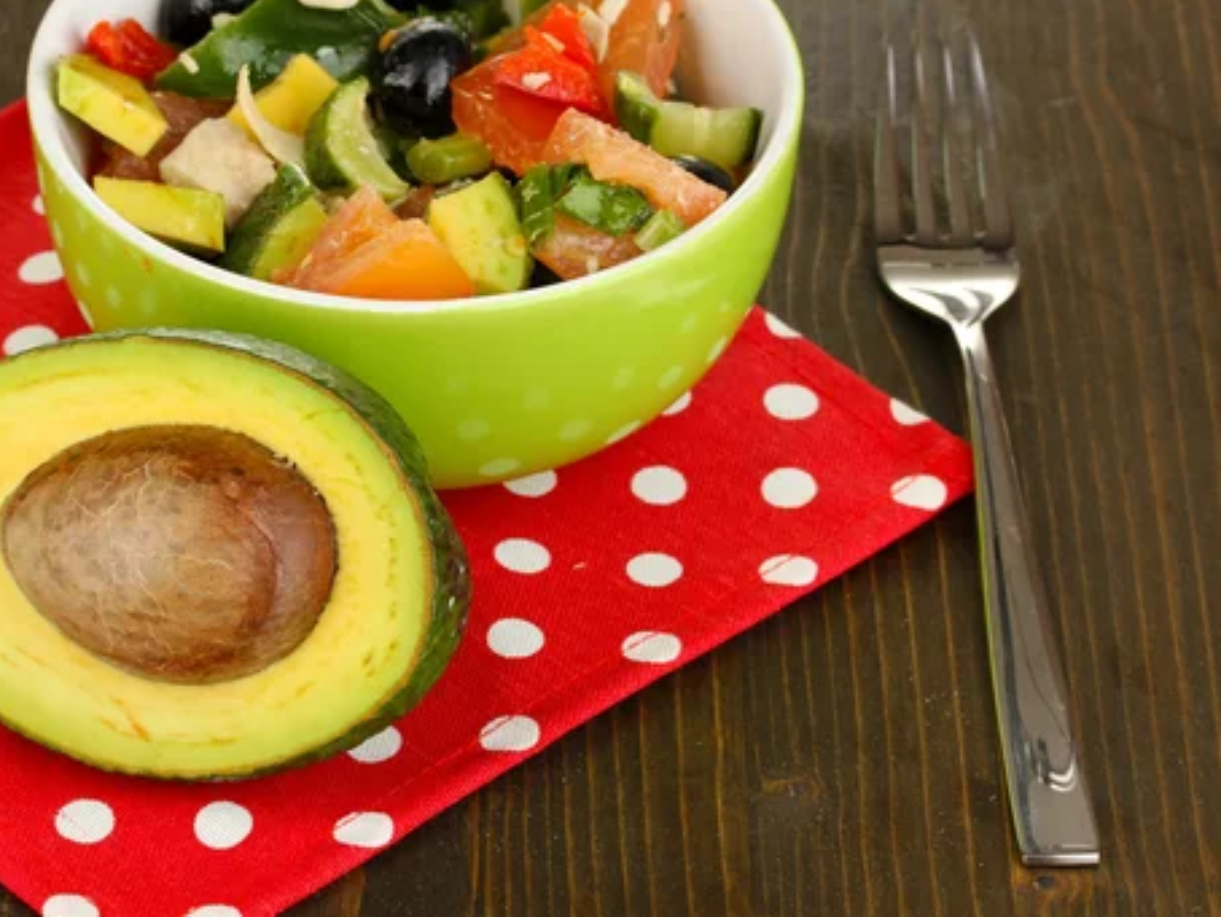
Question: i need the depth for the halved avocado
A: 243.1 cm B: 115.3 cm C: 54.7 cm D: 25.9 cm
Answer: C: 54.7 cm

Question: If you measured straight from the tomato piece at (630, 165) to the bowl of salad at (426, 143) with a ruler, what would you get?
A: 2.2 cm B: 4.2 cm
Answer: B: 4.2 cm

